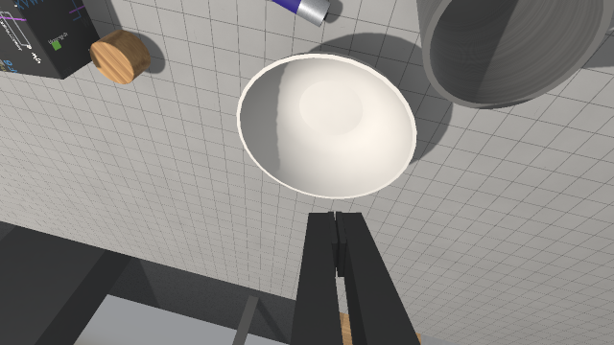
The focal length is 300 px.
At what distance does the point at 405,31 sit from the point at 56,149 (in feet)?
1.667

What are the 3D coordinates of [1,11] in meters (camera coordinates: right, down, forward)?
(-0.233, -0.123, 0.230)

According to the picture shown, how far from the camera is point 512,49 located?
0.168 metres

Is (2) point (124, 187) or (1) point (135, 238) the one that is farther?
(1) point (135, 238)

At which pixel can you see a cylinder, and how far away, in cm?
(120, 57), 27.4 cm

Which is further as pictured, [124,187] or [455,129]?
[124,187]

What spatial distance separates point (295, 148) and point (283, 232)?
203 mm

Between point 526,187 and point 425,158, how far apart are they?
0.360ft

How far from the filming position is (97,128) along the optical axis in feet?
1.308

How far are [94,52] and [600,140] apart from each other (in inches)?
18.02

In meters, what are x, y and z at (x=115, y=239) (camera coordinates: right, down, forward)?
(-0.412, 0.143, 0.650)

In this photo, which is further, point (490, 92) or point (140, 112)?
point (140, 112)

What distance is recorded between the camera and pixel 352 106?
0.288 metres

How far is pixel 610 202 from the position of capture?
309 mm

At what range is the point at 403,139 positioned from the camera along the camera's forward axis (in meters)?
0.263

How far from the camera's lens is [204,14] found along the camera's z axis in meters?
0.259

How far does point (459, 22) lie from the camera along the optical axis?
21.9 cm

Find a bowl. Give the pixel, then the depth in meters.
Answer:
(326,125), 0.310 meters

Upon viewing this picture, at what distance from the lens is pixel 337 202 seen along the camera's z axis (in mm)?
402
